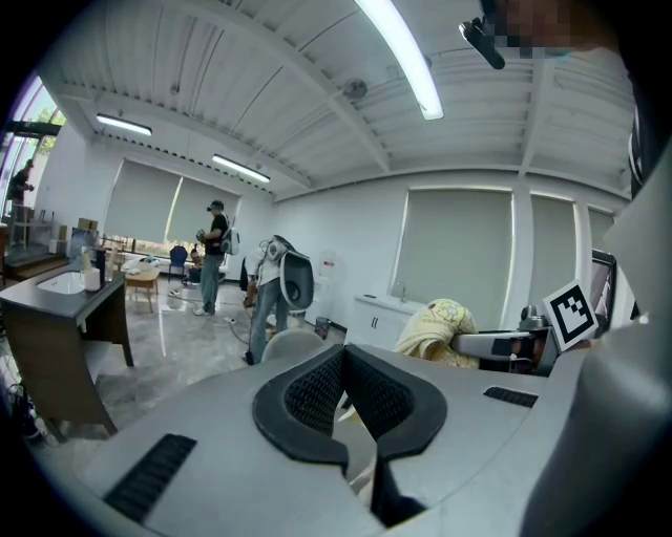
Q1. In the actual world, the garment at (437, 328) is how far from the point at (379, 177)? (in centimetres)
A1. That's roughly 295.5 centimetres.

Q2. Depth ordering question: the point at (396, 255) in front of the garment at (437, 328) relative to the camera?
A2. No.

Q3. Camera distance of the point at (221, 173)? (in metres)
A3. 3.182 metres from the camera.

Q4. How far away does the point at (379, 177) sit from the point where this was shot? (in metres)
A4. The camera is 2.531 metres from the point at (379, 177).

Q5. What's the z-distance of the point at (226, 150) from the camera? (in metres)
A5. I'd say 2.294 metres.

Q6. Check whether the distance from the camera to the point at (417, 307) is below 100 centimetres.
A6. No.

